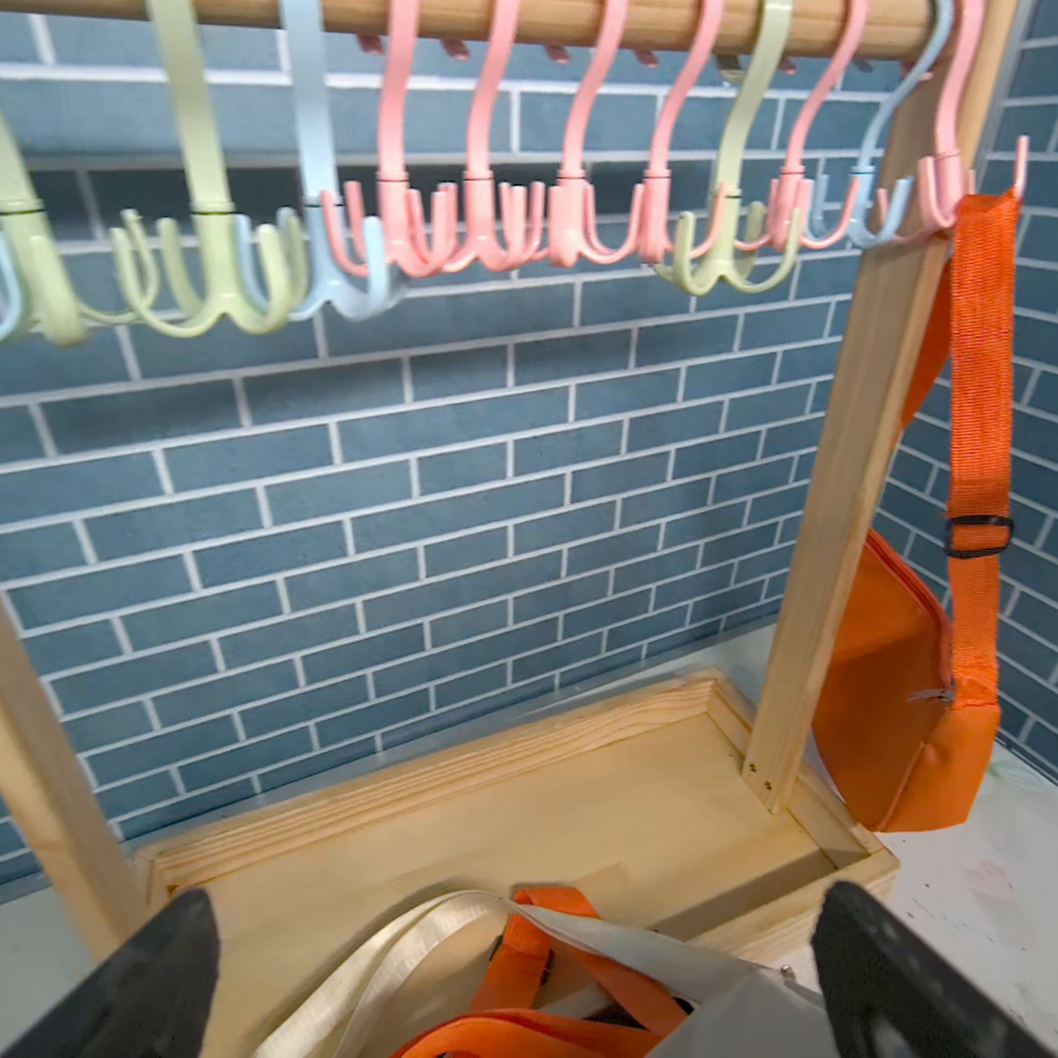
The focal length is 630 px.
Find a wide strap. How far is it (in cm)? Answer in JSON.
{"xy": [982, 268], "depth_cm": 29.8}
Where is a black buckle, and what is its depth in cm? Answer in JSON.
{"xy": [958, 522], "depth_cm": 32.9}
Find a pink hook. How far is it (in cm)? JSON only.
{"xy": [652, 213], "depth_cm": 29.6}
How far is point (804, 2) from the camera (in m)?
0.274
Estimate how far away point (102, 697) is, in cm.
50.2
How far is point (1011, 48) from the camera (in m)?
0.578
